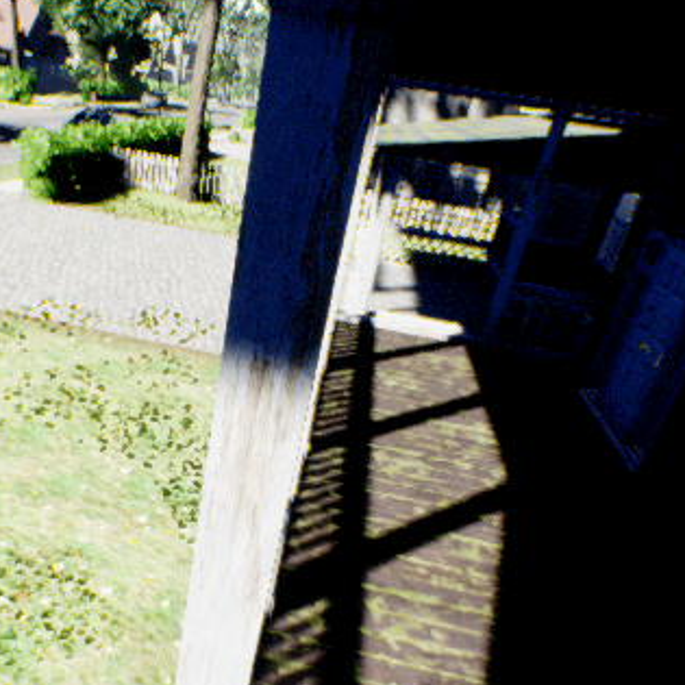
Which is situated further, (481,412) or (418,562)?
(481,412)

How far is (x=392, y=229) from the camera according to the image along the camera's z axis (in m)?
21.4

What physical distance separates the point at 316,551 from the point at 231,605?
13.2 ft

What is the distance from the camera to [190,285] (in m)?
15.8

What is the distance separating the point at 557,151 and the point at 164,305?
7.45 m

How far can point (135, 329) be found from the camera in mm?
12403

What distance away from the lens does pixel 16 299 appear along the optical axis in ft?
41.9

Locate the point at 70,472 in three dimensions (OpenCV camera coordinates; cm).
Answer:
(-312, 148, 752)

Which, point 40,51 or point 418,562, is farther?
point 40,51

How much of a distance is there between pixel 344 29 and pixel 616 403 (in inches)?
355

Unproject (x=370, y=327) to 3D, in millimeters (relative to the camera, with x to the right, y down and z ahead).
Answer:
(399, -169, 11780)

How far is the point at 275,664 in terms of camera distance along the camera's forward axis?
4164mm

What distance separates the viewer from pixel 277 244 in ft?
4.39

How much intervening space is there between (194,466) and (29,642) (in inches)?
133

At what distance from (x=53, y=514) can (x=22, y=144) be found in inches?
698

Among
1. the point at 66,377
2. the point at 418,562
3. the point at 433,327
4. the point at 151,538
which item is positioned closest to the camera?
the point at 418,562

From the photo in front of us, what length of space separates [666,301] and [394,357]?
132 inches

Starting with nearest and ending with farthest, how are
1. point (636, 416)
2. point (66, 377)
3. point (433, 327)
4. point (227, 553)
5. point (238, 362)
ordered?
point (238, 362)
point (227, 553)
point (636, 416)
point (66, 377)
point (433, 327)

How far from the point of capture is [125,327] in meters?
12.5

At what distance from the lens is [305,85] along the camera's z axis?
1261 mm

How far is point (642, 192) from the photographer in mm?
11571

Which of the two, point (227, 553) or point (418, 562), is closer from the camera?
point (227, 553)

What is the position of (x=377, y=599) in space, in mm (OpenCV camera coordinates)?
(266, 1921, 5062)
